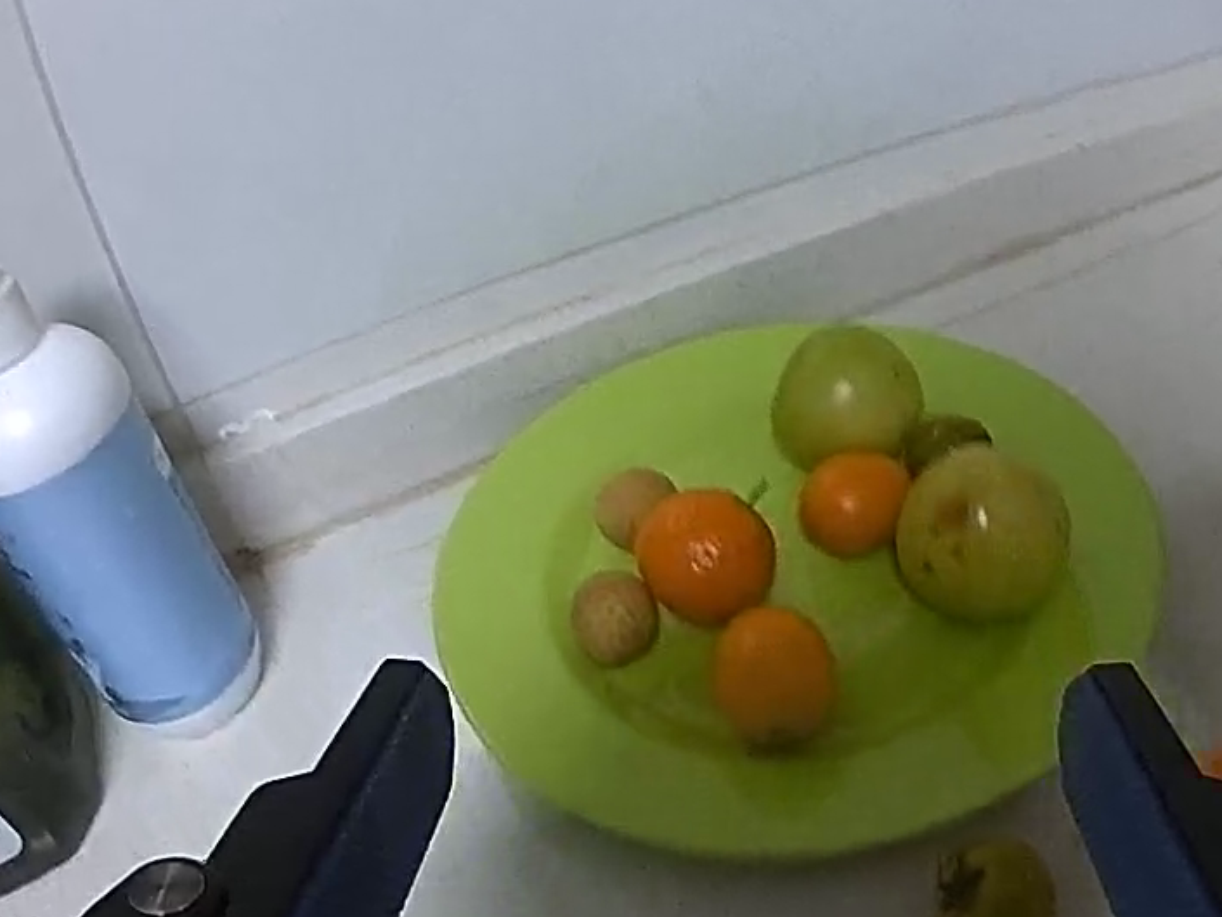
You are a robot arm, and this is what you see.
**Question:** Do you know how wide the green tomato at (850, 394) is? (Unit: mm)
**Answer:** Something like 48 millimetres.

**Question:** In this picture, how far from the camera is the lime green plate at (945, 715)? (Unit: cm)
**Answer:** The depth is 27.2 centimetres.

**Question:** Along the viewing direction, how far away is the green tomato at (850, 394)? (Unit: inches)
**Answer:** It's roughly 13.1 inches from the lens.

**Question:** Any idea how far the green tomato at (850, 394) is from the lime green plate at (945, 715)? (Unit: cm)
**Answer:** About 10.7 centimetres.

